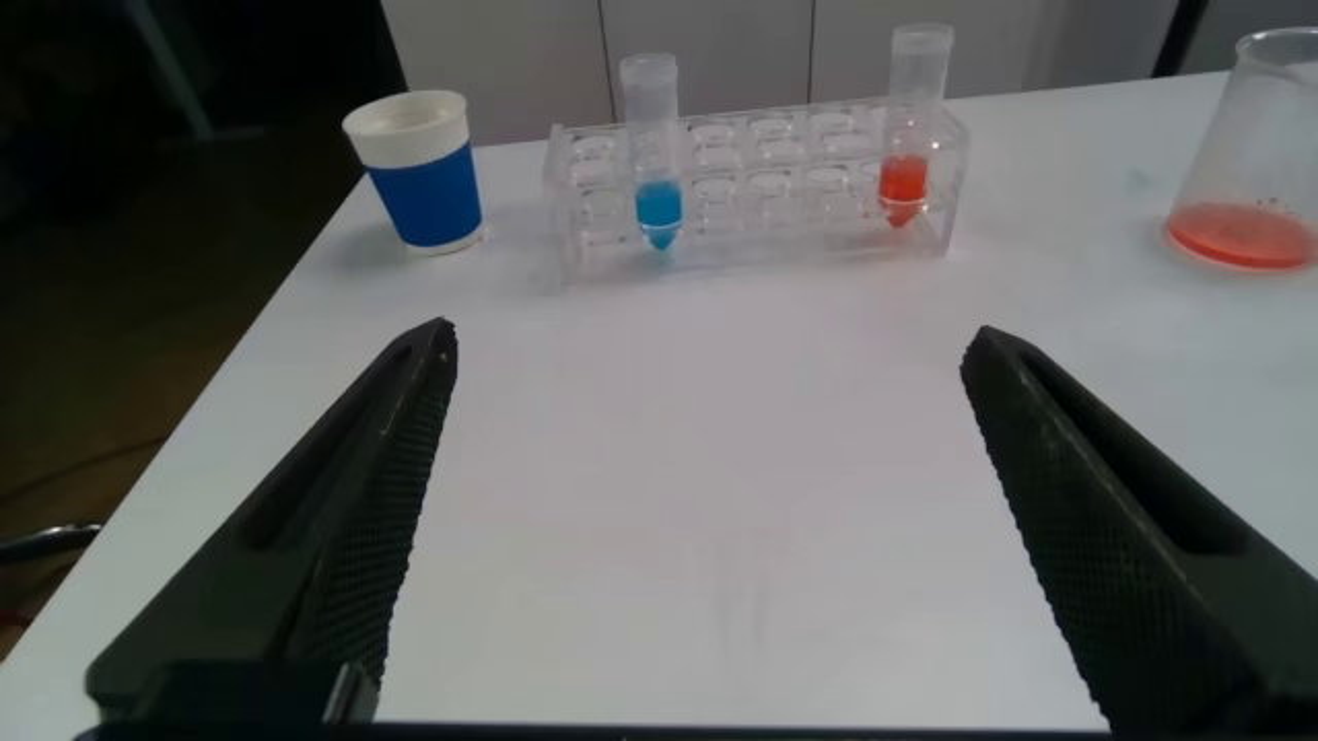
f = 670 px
the blue-and-white paper cup at (408, 132) how wide
In cm, please. A rough figure will do. Don't use digits.
six centimetres

how long is the blue-and-white paper cup at (408, 132)
In cm, please. A rough figure will do. Don't use digits.
eleven centimetres

Find the distance between the blue-and-white paper cup at (408, 132) and the camera. In cm, please. A rough figure will do. Don't use digits.
forty centimetres

